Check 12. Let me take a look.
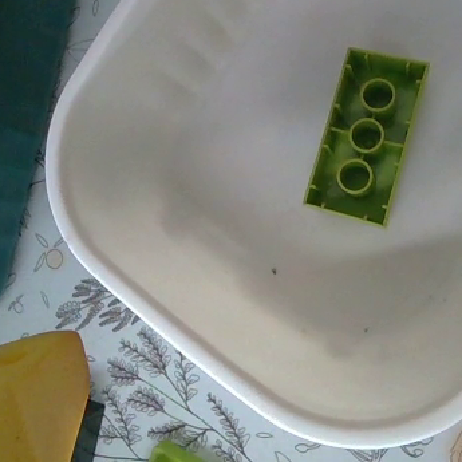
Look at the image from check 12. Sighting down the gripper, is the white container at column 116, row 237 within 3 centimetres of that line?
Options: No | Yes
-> No
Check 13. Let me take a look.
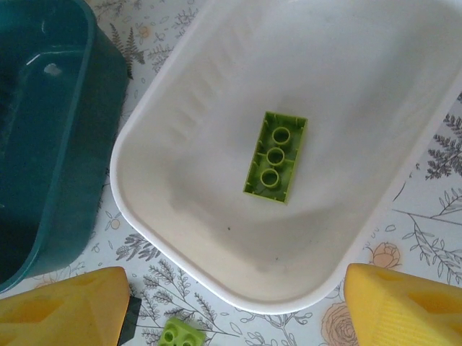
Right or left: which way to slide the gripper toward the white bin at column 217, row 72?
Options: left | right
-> left
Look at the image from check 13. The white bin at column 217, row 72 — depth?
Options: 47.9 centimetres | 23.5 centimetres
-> 23.5 centimetres
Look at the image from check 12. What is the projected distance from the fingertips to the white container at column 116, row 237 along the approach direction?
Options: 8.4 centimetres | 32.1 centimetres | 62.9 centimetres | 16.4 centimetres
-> 8.4 centimetres
